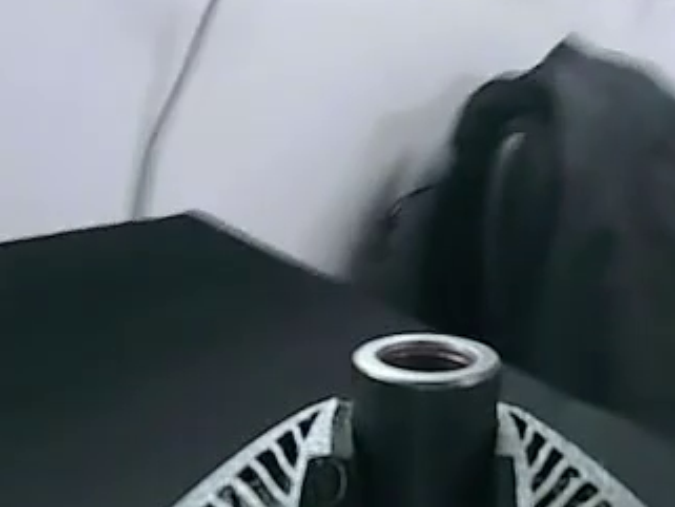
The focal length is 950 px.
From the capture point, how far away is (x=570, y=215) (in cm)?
67.6

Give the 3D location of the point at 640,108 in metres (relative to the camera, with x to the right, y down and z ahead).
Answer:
(0.243, -0.118, 0.743)

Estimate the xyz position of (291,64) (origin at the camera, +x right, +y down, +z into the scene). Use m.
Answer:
(-0.032, -0.135, 0.692)

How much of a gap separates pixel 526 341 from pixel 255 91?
26.8 cm

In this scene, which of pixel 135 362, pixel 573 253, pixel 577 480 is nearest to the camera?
pixel 577 480

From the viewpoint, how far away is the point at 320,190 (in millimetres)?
759

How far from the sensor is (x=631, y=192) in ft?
2.292

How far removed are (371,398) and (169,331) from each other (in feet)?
1.319

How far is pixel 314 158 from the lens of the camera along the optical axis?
0.741 meters

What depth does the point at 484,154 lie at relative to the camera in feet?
2.540

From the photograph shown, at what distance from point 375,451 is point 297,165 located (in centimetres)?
61.4

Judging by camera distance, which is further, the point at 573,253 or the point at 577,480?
the point at 573,253

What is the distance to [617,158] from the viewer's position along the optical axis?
700 mm

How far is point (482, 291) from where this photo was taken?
75.8 cm

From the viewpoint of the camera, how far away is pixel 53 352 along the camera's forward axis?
0.480 meters

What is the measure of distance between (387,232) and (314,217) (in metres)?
0.098

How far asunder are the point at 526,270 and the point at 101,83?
1.053ft

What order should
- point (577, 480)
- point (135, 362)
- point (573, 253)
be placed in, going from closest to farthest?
point (577, 480) < point (135, 362) < point (573, 253)

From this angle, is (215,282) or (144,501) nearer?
(144,501)

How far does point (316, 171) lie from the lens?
74.8 centimetres

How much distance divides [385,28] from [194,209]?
209 mm

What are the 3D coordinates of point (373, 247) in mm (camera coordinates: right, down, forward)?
(31, -6, 832)
